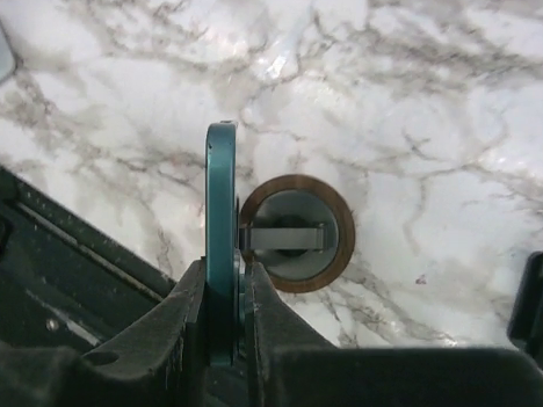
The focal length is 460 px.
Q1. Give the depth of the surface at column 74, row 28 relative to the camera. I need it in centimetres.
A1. 40.4

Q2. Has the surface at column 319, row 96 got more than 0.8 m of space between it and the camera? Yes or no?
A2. no

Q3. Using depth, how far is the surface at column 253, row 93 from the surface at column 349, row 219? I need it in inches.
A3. 5.0

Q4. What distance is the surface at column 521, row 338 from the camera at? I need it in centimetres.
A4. 31.6

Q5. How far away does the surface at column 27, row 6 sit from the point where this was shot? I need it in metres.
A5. 0.415

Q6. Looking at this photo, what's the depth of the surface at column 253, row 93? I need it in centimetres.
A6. 36.7

